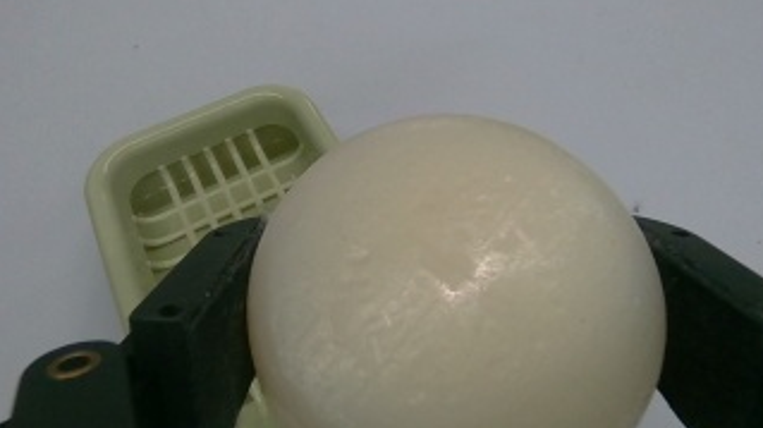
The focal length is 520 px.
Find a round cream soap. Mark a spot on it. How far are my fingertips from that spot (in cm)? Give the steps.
Where the fingertips would meet: at (431, 254), depth ~ 11.4 cm
Round cream soap: at (455, 309), depth ~ 6.8 cm
Ahead = object depth - fingertip depth = 6.8 - 11.4 = -4.6 cm
Right of the fingertips ~ -0.1 cm
Down from the fingertips ~ 0.4 cm
Straight-line distance = sqrt(ahead**2 + right**2 + down**2) = sqrt((-4.6)**2 + (-0.1)**2 + 0.4**2) = 4.6 cm
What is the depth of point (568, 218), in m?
0.074
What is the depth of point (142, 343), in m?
0.066
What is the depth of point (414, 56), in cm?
24.8
